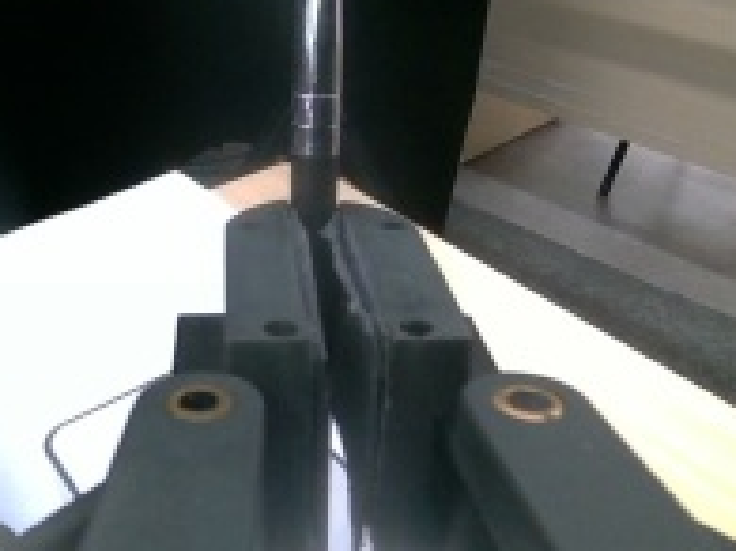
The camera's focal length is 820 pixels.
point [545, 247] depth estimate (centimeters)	173
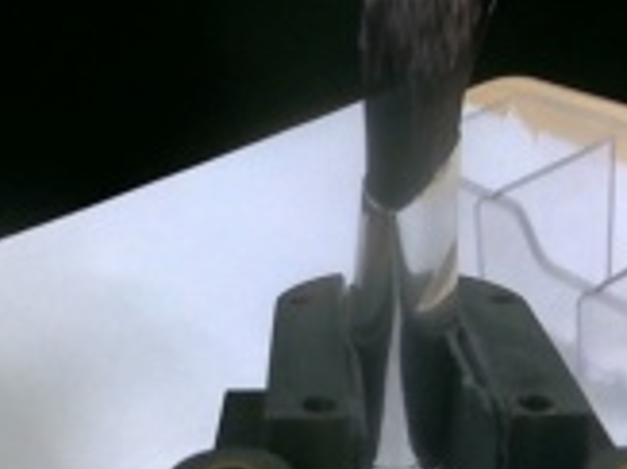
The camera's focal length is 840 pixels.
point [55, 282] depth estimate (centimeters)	45
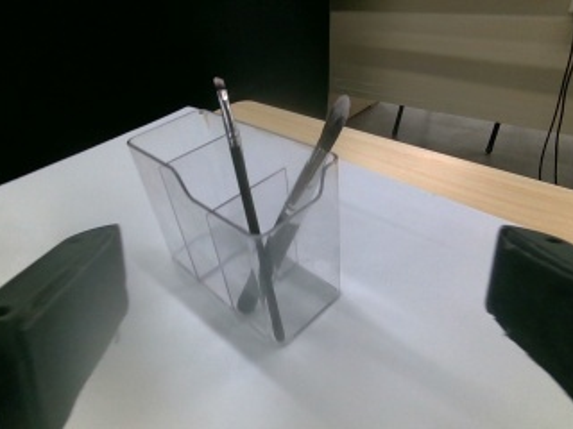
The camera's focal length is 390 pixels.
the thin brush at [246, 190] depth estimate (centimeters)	21
